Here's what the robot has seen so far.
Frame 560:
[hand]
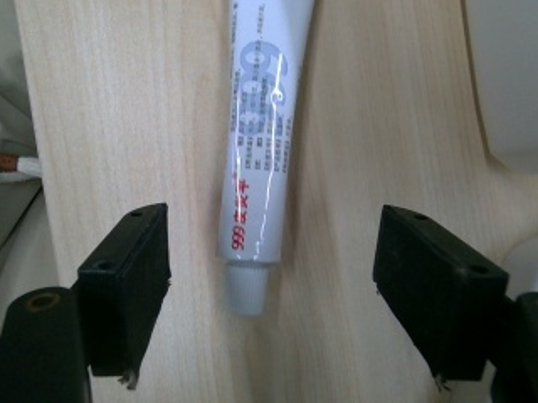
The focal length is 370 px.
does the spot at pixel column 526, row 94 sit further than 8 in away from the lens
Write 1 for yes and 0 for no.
0
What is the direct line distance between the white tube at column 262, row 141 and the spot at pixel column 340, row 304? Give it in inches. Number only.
2.6
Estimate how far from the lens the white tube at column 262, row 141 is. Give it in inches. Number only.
4.6
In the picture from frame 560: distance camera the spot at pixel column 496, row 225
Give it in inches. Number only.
5.5
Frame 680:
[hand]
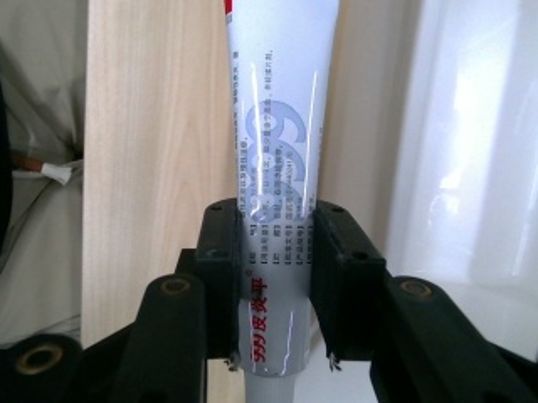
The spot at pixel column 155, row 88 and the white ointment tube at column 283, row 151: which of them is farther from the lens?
spot at pixel column 155, row 88
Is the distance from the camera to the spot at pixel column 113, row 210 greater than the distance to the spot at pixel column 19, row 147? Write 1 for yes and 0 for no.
0
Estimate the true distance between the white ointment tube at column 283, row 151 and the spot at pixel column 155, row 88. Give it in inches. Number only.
7.0
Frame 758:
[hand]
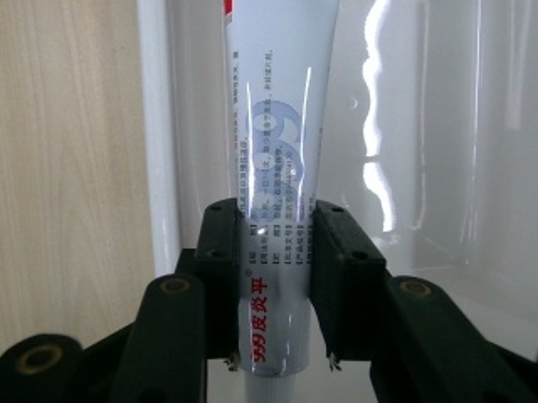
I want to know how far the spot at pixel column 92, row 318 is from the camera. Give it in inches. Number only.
8.9
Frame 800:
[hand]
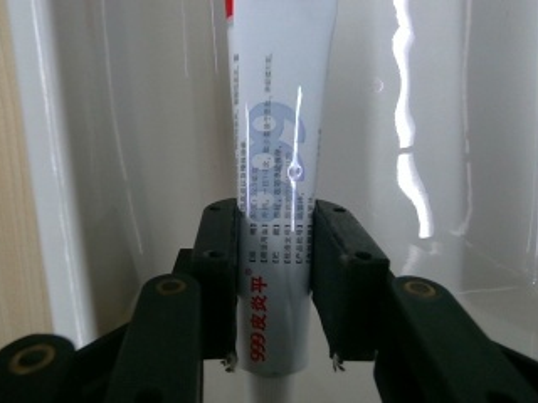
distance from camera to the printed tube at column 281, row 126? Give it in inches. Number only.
3.2
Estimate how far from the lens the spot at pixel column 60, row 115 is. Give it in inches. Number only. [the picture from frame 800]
7.0
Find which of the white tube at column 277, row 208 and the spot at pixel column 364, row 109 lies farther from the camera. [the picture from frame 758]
spot at pixel column 364, row 109
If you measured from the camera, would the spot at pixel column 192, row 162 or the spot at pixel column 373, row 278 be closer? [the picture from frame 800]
spot at pixel column 373, row 278
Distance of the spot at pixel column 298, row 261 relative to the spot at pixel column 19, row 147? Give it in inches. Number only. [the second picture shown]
12.1
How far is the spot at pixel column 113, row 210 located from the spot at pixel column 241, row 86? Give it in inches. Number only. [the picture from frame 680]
7.2
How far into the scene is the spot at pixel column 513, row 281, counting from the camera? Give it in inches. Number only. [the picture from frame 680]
11.5
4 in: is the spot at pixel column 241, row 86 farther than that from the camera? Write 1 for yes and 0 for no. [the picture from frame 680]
0
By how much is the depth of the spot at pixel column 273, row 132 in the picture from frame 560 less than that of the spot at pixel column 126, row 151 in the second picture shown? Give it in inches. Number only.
4.5
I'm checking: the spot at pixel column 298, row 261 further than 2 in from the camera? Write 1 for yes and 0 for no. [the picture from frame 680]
1
